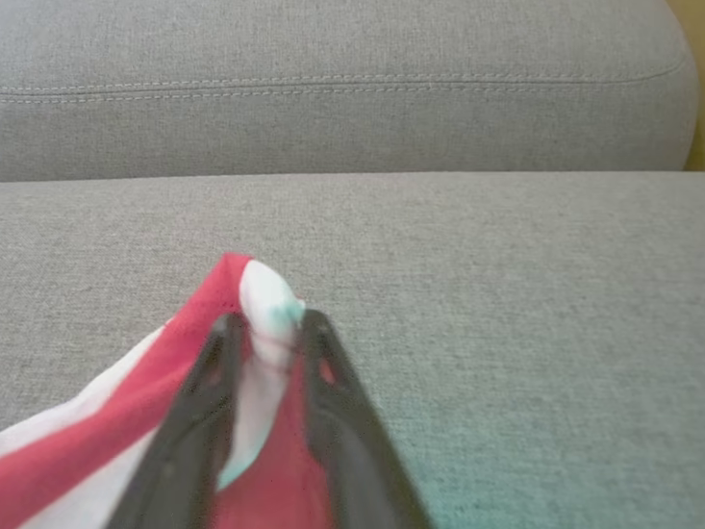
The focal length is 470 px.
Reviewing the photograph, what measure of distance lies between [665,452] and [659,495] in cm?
1.2

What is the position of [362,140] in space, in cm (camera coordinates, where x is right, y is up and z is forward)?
(0.5, 8.3, 33.0)

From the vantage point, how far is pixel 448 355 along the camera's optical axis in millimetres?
145

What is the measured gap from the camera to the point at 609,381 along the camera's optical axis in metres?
0.144

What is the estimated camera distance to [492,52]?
32.1 centimetres

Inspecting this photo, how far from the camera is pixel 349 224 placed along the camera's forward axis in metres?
0.181

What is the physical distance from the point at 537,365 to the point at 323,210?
90 mm

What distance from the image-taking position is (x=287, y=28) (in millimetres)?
314

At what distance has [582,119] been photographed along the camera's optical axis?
0.339 m

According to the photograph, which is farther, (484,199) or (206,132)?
(206,132)

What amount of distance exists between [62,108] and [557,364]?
1.077 ft

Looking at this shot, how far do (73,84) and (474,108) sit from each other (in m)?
0.266

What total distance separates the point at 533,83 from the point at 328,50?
12.9cm

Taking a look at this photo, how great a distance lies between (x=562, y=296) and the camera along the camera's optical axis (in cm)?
16.5

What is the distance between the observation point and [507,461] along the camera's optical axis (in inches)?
4.93

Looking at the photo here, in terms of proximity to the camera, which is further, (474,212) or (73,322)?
(474,212)

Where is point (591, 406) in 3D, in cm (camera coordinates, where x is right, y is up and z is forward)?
(6.3, -3.8, 13.8)

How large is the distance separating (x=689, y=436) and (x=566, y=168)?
0.251 meters

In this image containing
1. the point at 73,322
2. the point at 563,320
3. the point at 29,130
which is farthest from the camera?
the point at 29,130

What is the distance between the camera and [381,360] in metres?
0.141

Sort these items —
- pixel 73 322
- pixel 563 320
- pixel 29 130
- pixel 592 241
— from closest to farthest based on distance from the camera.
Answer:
pixel 73 322 → pixel 563 320 → pixel 592 241 → pixel 29 130

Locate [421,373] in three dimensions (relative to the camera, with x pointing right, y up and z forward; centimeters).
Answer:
(1.9, -3.1, 13.9)

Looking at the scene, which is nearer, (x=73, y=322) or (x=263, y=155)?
(x=73, y=322)
